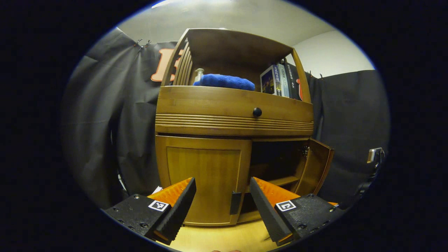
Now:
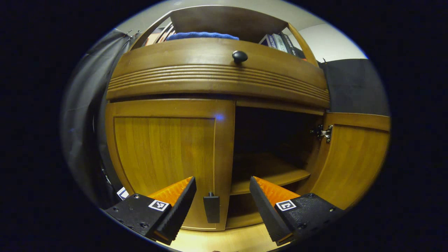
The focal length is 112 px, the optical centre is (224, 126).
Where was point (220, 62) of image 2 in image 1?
[244, 114]
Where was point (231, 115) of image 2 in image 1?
[249, 147]
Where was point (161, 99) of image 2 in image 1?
[207, 138]
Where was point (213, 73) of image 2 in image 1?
[239, 123]
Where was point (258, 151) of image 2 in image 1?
[260, 162]
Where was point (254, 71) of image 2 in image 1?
[264, 120]
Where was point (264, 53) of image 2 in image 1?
[272, 102]
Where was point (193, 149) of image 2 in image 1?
[226, 167]
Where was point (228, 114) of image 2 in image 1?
[247, 147]
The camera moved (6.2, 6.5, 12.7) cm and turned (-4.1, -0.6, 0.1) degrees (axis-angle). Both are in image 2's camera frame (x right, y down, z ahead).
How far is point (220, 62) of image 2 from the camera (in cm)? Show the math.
Same point in image 1: (244, 114)
Lens distortion: too large to triangulate
Estimated depth ~ 15.6 cm
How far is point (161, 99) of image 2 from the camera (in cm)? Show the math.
Same point in image 1: (207, 138)
Lens distortion: too large to triangulate
Estimated depth ~ 15.6 cm
